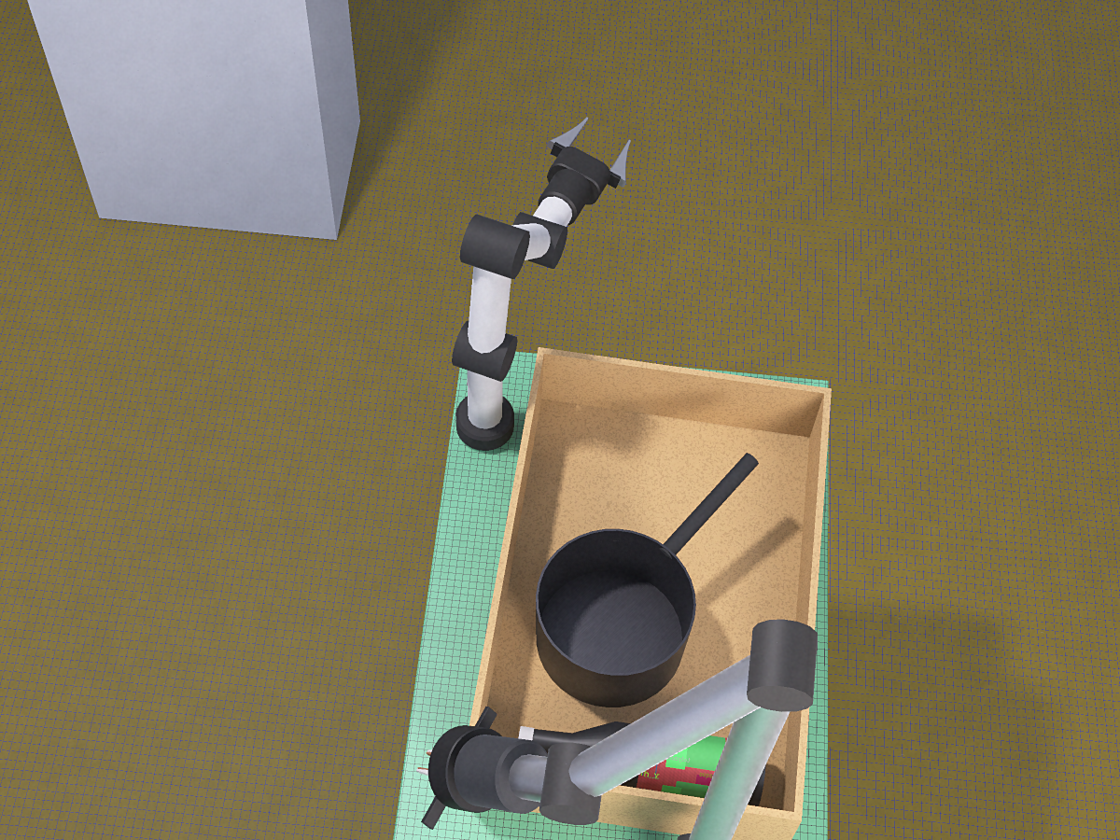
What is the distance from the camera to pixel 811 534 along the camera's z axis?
83.16 inches

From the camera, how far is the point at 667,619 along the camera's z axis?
2139mm

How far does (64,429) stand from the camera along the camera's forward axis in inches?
124.16

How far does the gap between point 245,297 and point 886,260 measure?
4.390 ft

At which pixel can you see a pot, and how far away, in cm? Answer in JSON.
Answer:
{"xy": [622, 608], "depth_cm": 214.5}

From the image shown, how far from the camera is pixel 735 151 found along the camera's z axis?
357.7 centimetres

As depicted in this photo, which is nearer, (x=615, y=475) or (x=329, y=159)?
(x=615, y=475)

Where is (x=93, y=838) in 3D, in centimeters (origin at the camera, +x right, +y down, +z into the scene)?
(-78.6, 70.6, 274.9)

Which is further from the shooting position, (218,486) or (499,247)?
(218,486)

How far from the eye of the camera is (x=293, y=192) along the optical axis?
10.778ft

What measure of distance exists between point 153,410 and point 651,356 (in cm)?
98.9

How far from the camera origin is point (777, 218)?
3.485 m

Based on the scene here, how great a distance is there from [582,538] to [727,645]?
0.798 feet

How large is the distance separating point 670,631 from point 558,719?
0.623 ft

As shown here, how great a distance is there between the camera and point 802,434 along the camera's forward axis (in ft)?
7.518

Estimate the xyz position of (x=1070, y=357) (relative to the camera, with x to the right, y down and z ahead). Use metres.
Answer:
(1.041, -0.127, 3.327)

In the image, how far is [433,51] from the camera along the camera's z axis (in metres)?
3.695

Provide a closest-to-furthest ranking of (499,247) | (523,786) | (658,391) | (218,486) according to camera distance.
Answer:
(523,786), (499,247), (658,391), (218,486)
